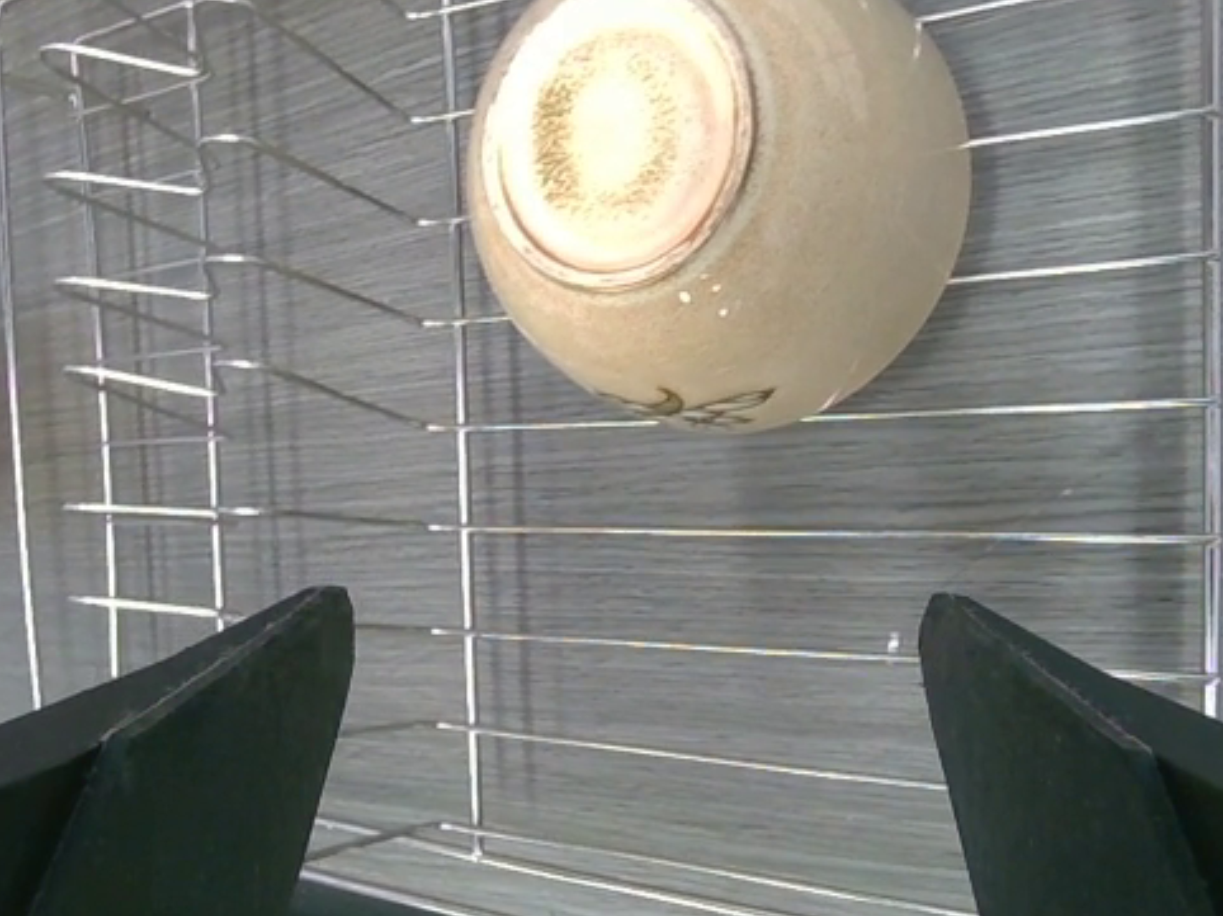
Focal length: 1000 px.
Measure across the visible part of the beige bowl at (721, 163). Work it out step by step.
Physical span ≈ 10.6 cm
Edges: (492, 63), (942, 288)
Span in pixels = sqrt((942 - 492)^2 + (288 - 63)^2) = 503 px
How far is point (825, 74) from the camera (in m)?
0.183
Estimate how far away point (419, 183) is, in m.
0.325
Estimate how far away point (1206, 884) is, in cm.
7.4
